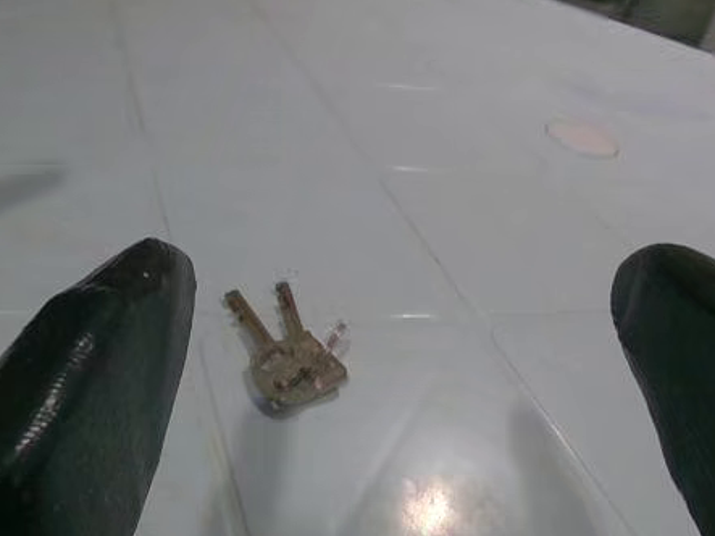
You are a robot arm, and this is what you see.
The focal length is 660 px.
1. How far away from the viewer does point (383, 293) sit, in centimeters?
Depth: 26.3 cm.
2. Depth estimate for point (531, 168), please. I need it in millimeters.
Maybe 381 mm.
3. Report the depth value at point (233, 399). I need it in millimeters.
The camera is 207 mm from point (233, 399).
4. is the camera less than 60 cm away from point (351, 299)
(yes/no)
Yes.
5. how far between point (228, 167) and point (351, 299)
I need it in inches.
4.1 in
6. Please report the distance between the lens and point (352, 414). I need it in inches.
8.3 in or so.
